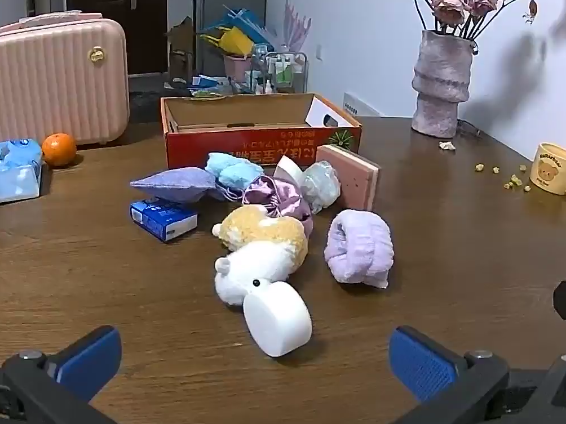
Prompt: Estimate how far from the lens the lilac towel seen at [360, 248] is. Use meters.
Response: Somewhere near 0.420 m.

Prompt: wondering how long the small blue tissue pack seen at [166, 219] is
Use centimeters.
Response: I'd say 8.4 cm.

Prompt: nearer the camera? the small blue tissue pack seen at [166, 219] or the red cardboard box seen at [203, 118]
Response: It's the small blue tissue pack.

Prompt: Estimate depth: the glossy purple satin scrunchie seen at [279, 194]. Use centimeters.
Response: About 52.6 cm from the camera.

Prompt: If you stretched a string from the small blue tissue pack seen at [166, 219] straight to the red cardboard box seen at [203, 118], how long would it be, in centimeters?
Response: Somewhere around 41.8 cm.

